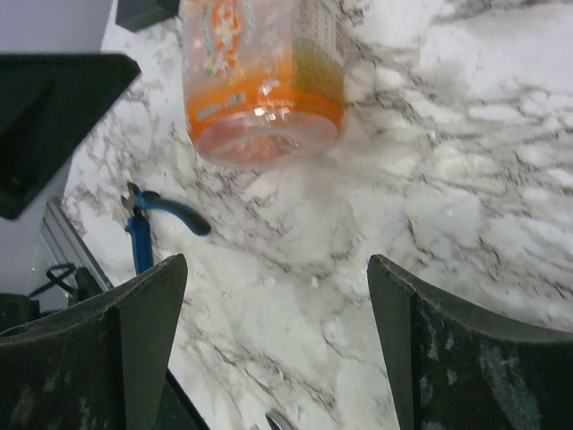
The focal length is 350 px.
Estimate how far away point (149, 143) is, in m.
0.402
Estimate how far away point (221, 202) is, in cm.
31.7
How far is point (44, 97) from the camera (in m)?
0.149
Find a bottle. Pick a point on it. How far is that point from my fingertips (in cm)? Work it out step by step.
Where the fingertips would meet: pixel (275, 263), depth ≈ 14.9 cm
Bottle: pixel (263, 69), depth ≈ 19.8 cm
Forward = object depth − fingertip depth = 19.8 − 14.9 = 4.9 cm
Right of the fingertips ≈ -0.9 cm
Down from the fingertips ≈ -10.3 cm
Total distance = √(forward² + right² + down²) = √(4.9² + (-0.9)² + (-10.3)²) = 11.4 cm
